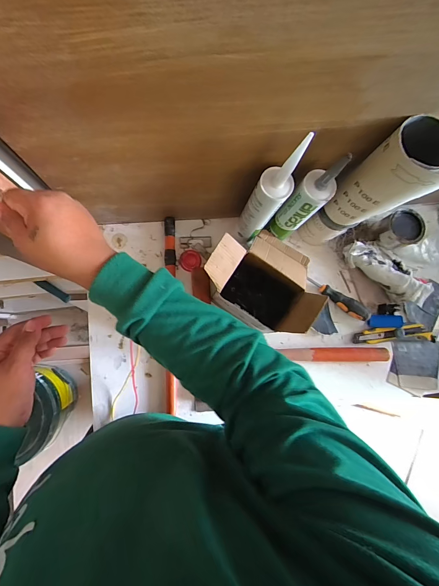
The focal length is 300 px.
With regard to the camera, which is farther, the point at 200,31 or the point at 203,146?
the point at 203,146

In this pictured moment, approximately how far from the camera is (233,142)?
36.6 centimetres

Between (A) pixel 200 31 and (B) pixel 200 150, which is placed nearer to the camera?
(A) pixel 200 31

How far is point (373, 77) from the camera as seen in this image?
28.9 centimetres

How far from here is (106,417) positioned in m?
0.55

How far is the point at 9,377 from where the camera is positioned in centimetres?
33.6

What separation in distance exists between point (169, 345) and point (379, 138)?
367mm

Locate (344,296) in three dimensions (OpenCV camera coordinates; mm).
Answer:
(251, 8, 619)

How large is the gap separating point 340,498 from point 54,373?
115.7 cm

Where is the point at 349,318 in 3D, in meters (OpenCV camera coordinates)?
(0.259, 0.051, 0.615)

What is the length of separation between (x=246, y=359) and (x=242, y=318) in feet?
0.65

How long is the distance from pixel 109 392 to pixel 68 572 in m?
0.36

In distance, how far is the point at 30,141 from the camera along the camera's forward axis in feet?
1.06

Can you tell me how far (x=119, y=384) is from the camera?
21.83 inches

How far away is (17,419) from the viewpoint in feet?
1.14

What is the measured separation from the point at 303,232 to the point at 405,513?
0.50m

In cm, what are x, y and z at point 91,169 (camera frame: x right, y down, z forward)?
(-17.2, -16.6, 39.6)

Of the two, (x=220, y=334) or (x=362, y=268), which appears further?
(x=362, y=268)

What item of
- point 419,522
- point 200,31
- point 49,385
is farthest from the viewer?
point 49,385

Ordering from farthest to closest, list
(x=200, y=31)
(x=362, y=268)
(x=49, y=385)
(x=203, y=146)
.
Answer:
(x=49, y=385), (x=362, y=268), (x=203, y=146), (x=200, y=31)

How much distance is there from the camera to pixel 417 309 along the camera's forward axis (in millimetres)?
628

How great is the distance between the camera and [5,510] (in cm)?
33.0

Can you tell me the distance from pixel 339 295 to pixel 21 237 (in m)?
0.55
